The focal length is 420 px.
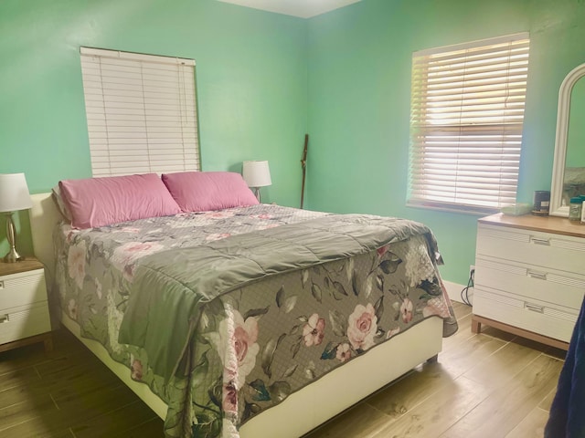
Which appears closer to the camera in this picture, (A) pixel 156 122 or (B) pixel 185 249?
(B) pixel 185 249

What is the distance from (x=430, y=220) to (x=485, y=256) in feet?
2.65

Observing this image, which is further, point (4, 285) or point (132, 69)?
point (132, 69)

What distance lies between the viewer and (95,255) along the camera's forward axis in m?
2.16

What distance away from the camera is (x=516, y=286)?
2.47 meters

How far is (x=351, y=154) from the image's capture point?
12.8 ft

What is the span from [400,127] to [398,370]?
2.07 meters

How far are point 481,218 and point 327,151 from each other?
5.72 ft

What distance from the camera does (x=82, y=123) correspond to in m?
2.93

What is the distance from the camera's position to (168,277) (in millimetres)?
1549

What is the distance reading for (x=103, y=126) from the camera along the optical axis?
303 centimetres

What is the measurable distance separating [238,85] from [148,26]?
2.86ft

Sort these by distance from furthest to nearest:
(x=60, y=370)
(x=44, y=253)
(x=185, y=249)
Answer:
(x=44, y=253), (x=60, y=370), (x=185, y=249)

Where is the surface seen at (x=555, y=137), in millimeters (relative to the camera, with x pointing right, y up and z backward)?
(1648, 513, -2611)

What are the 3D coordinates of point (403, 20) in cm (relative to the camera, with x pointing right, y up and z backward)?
(88, 158, -332)

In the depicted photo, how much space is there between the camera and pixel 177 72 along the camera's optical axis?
3357 millimetres

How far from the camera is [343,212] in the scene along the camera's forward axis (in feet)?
13.3

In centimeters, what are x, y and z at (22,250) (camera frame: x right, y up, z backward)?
(-180, -21, -278)

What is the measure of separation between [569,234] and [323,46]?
9.06 ft

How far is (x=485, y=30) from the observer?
285 cm

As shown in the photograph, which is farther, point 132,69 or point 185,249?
point 132,69

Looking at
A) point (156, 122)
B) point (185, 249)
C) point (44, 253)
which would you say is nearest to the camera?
point (185, 249)

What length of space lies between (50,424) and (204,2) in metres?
3.13
